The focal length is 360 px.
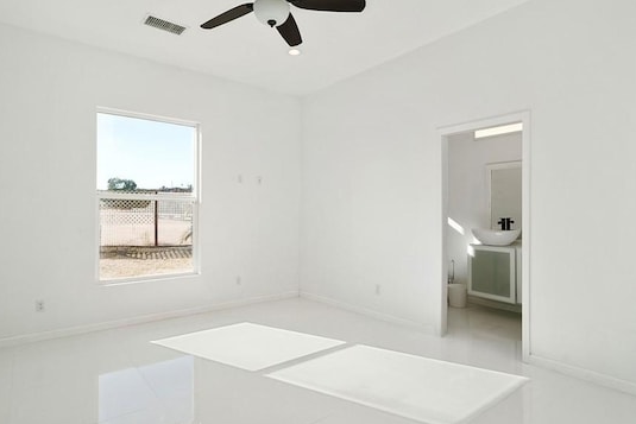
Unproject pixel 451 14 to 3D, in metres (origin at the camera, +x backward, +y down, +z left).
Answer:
(-3.34, -1.80, -1.21)

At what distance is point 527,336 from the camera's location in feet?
10.4

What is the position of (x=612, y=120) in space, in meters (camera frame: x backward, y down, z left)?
(-2.73, -0.67, -2.17)

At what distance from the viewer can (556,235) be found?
9.89ft

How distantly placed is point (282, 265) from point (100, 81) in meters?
3.28

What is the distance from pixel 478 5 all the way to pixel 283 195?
3.35m

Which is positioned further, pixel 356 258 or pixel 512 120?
pixel 356 258

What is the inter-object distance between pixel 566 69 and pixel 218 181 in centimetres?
385

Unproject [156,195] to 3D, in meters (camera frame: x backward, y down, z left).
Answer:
(-4.32, -0.20, 1.97)

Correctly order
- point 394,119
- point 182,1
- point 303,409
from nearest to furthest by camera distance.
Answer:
point 303,409
point 182,1
point 394,119

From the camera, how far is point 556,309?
3018mm

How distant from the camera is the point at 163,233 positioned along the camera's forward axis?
14.4ft

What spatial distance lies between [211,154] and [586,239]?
4.06m

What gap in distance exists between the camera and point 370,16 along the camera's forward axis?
130 inches

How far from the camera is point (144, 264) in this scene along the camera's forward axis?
4268mm

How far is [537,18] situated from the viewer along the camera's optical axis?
3.11 meters

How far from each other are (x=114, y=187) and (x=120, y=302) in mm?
1312

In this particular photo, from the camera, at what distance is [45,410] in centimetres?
226

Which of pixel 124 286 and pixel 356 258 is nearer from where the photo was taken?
pixel 124 286

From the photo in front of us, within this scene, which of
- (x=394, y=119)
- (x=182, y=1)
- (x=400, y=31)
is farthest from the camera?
(x=394, y=119)

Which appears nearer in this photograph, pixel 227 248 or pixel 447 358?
pixel 447 358

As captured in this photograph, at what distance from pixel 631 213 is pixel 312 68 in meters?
3.47

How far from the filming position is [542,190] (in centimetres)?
310
